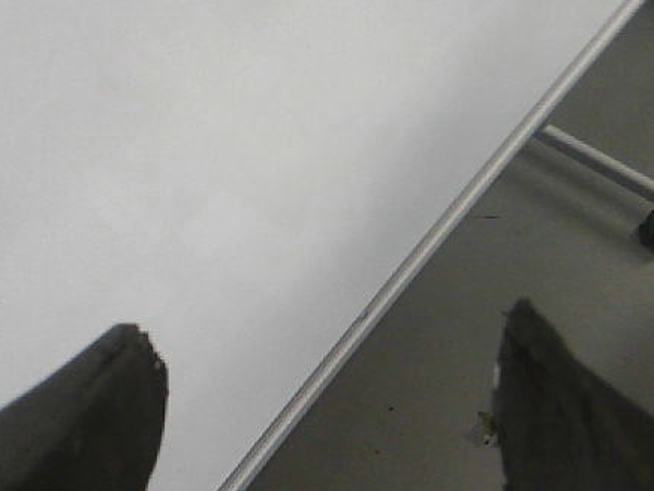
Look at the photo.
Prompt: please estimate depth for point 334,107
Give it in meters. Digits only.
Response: 0.452

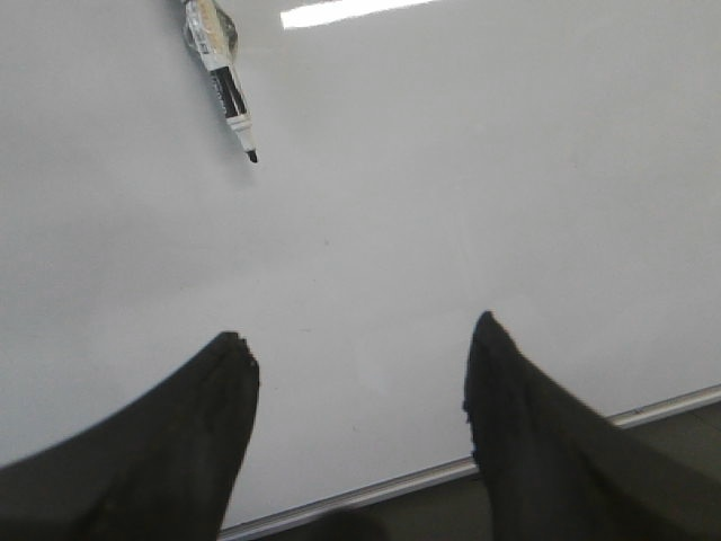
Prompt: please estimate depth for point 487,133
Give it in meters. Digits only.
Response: 0.387

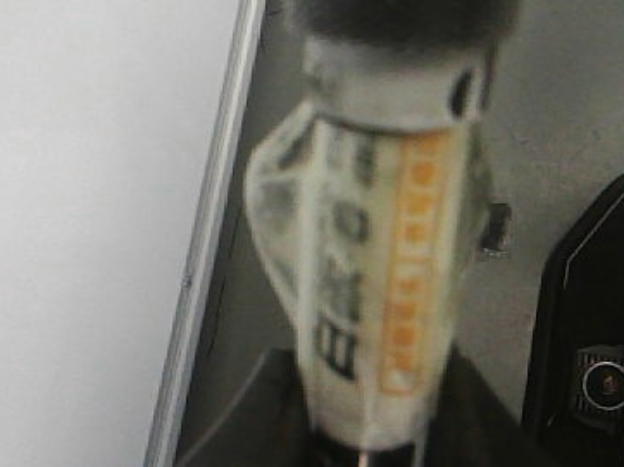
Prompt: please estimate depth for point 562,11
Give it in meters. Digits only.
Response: 1.120

